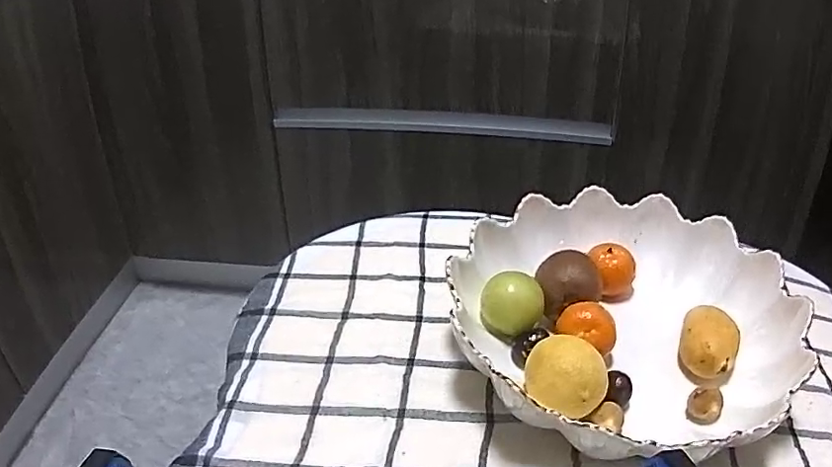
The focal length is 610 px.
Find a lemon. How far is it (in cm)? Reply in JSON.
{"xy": [567, 375], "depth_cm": 36.8}
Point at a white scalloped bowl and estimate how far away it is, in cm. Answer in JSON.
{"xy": [688, 264], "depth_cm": 49.5}
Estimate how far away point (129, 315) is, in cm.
125.8
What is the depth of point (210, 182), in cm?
114.0
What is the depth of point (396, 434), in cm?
40.3
